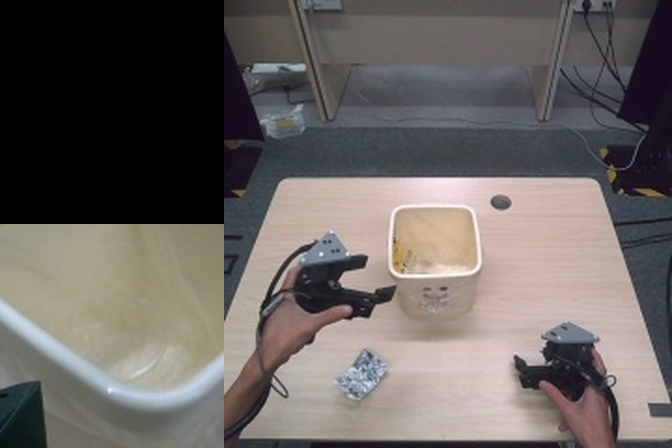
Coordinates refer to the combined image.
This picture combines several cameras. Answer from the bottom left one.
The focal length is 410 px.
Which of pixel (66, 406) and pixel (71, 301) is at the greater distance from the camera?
Pixel (71, 301).
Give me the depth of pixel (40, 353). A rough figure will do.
15 centimetres.
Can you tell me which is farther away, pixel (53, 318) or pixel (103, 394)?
Pixel (53, 318).
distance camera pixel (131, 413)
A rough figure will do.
14 centimetres.
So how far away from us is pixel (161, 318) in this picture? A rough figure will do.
33 centimetres.
